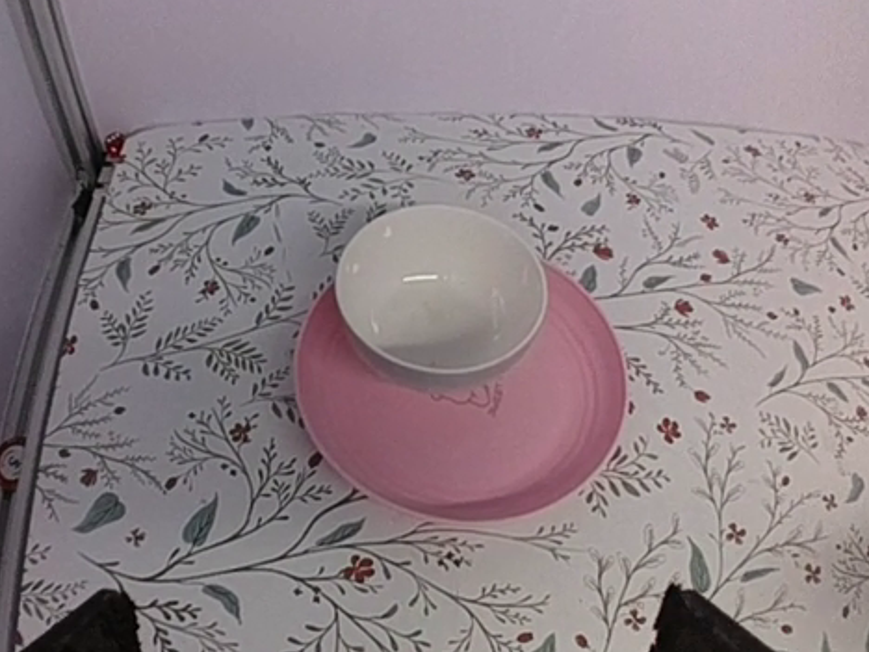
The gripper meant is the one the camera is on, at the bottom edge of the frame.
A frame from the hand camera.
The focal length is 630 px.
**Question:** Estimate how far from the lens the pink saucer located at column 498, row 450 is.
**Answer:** 0.356 meters

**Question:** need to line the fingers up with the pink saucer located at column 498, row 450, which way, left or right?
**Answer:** right

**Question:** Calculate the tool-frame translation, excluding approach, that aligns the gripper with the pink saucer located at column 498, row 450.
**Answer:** right by 0.059 meters and down by 0.137 meters

